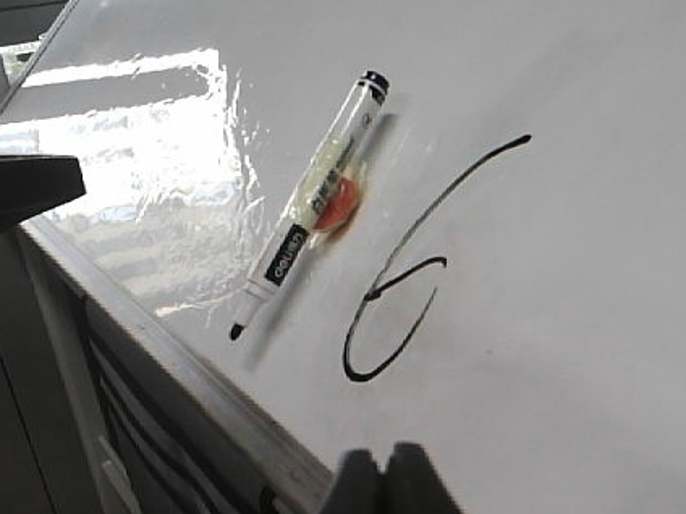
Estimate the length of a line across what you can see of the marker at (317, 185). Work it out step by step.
Real size ≈ 13.8 cm
Endpoints: (233, 339), (378, 74)
Size in pixels = √((378 − 233)² + (339 − 74)²) = 302 px
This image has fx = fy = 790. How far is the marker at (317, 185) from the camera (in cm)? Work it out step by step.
Depth = focal length × real size / size in pixels = 790 × 13.8 / 302 = 36.1 cm
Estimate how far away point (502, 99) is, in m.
0.34
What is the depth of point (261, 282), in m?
0.35
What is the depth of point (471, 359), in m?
0.28
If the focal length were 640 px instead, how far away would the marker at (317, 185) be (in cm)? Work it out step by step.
Depth = focal length × real size / size in pixels = 640 × 13.8 / 302 = 29.2 cm
